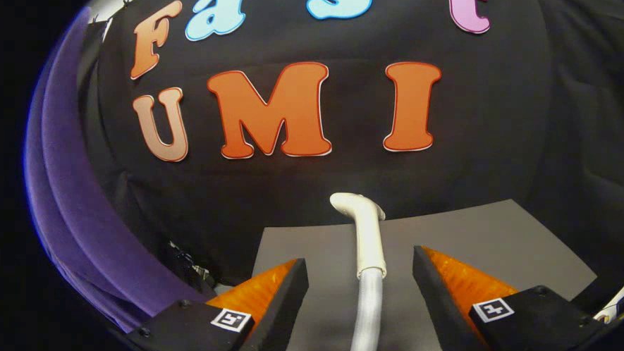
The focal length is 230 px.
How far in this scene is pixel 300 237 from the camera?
371 mm

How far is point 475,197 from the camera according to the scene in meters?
0.72

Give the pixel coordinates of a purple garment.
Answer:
(71, 187)

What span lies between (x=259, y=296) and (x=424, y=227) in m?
0.33

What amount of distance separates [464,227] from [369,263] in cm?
22.5

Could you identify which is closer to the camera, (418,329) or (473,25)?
(418,329)

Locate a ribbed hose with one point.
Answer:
(364,342)

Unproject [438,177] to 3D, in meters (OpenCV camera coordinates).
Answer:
(0.433, 0.013, 0.709)

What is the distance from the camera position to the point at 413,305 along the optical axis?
0.21 meters

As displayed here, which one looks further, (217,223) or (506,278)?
(217,223)

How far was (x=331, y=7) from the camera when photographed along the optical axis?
49.7cm

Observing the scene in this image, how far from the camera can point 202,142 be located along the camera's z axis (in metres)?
0.74

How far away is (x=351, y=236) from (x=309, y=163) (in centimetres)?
41.7

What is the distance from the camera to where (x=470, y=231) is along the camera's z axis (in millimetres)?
310

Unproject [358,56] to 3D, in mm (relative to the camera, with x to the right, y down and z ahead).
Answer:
(116, -387, 565)

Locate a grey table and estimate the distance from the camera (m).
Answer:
(501, 243), 0.263 m

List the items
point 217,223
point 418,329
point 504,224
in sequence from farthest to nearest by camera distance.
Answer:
point 217,223, point 504,224, point 418,329

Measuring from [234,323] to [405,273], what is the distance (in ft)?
0.86

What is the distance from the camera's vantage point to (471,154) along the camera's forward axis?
25.72 inches

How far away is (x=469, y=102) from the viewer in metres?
0.58
